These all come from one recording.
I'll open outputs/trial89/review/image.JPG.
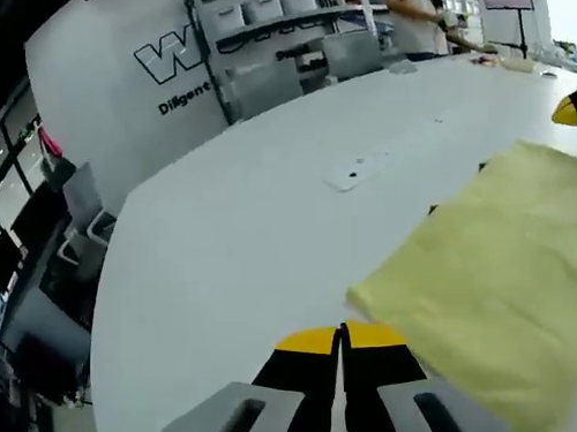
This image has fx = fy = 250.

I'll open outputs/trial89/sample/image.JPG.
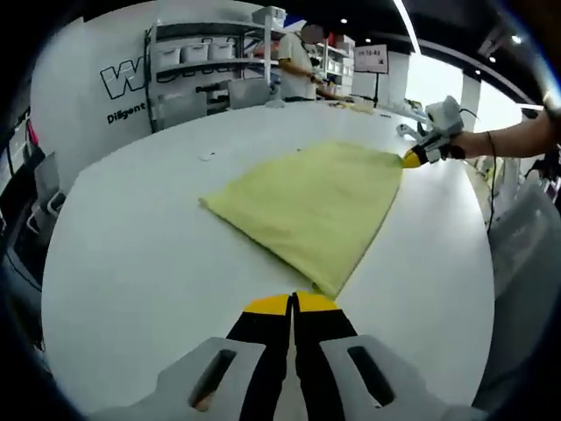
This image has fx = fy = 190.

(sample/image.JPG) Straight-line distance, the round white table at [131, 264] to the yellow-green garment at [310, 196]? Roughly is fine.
about 25 cm
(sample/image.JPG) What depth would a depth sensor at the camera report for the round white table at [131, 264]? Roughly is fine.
about 16 cm
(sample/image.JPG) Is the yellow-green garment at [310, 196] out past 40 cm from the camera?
no
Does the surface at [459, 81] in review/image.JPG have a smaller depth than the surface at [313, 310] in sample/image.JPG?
no
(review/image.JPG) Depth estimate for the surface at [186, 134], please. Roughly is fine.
about 218 cm
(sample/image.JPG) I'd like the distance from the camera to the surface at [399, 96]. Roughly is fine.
about 370 cm
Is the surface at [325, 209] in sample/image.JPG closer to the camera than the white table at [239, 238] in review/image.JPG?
yes
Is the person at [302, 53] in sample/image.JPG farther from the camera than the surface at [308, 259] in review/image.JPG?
yes
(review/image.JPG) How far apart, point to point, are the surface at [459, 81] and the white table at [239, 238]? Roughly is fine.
about 78 cm
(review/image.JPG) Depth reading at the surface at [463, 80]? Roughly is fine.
about 55 cm
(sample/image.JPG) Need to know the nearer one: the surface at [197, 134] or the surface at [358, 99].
the surface at [197, 134]
